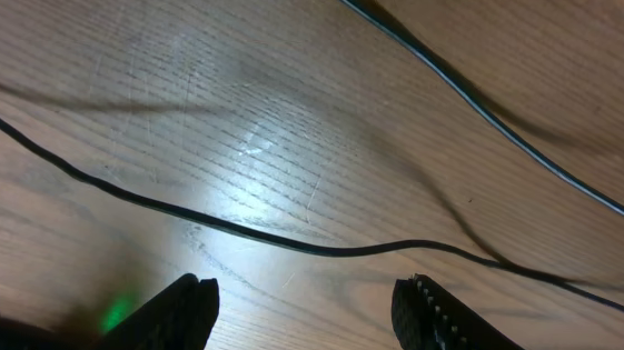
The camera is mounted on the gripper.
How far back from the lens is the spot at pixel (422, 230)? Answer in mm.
242
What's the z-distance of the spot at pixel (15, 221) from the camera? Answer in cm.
23.4
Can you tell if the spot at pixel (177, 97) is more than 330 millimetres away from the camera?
no
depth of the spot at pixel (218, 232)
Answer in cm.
24.2
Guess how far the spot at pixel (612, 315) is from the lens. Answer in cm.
29.2
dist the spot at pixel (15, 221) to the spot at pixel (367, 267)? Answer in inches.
9.5
